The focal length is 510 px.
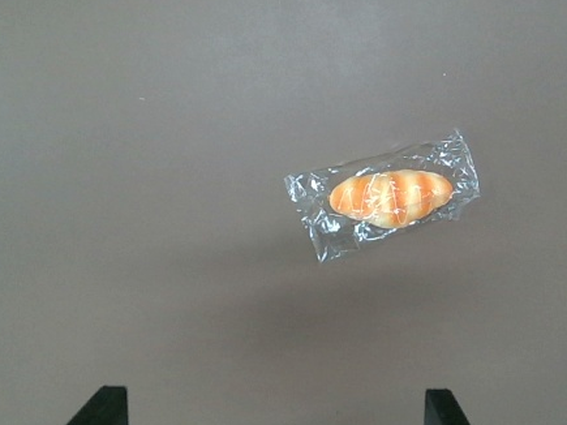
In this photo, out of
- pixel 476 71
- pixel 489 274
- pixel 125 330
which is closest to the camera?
pixel 476 71

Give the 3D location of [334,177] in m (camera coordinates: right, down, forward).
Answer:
(0.058, -0.039, 0.565)

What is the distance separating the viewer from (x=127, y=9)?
0.55 metres

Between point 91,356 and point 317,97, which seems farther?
point 91,356

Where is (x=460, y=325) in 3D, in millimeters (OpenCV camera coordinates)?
(209, 133, 584)

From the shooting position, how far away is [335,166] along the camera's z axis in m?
0.56

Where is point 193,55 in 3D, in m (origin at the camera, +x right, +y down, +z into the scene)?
(-0.098, -0.172, 0.556)

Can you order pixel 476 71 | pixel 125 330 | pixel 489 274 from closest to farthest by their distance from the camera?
1. pixel 476 71
2. pixel 489 274
3. pixel 125 330

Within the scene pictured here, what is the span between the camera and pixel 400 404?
60.4 cm

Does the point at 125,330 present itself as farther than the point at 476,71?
Yes

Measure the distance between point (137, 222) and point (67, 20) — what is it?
0.765 feet

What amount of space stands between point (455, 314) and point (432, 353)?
55mm

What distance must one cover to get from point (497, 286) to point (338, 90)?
0.29m

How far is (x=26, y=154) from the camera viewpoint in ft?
1.93

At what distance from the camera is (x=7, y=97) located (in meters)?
0.58

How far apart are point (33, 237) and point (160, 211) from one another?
0.15m

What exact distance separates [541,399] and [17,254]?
0.65 m

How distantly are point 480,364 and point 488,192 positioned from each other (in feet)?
0.68

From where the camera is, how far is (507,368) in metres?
0.59

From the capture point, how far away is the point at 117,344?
2.022ft

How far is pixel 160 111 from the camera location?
0.57m

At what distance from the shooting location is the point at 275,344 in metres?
0.60

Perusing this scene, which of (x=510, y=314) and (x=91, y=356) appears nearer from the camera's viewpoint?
(x=510, y=314)
